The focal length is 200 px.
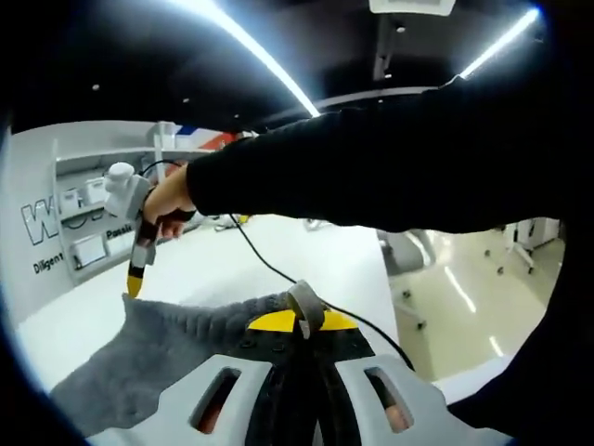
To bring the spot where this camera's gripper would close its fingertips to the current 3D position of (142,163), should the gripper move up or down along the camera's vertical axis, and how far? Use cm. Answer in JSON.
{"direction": "up", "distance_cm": 94.4}

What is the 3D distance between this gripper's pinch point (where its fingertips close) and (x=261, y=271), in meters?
0.368

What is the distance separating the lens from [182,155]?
2657 mm

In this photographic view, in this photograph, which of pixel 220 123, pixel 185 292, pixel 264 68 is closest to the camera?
pixel 185 292

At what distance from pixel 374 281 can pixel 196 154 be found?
3475 mm

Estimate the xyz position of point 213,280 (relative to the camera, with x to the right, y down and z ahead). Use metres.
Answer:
(-0.227, 0.150, 0.461)

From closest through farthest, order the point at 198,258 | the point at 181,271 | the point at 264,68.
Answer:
the point at 181,271, the point at 198,258, the point at 264,68

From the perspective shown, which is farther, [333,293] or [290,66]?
[290,66]

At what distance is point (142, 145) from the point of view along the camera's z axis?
219.9 centimetres

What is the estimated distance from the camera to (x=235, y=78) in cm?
245.4

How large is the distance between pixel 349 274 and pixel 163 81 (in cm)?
306.9

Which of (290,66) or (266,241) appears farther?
(290,66)

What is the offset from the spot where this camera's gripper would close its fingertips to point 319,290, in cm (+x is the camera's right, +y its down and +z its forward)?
(3.8, 7.4, 22.1)

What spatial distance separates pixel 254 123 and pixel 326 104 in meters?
1.966

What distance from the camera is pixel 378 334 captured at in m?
0.207

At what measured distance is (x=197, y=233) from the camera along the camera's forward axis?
1191 millimetres

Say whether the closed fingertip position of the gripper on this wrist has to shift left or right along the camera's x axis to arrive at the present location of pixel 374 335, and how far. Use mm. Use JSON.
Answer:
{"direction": "right", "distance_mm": 96}

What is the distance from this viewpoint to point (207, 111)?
3.072m

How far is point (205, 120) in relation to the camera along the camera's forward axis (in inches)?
133.65

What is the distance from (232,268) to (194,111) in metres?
3.670

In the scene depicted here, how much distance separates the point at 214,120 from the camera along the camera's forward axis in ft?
11.801

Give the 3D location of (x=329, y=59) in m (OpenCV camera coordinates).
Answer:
(0.511, -2.894, 2.595)

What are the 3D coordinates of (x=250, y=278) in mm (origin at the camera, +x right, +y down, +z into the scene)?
(-120, 133, 447)

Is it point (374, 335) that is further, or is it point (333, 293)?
point (333, 293)

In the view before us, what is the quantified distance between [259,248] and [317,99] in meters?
4.933

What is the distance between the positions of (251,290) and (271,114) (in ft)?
16.676

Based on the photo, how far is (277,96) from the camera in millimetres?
3599
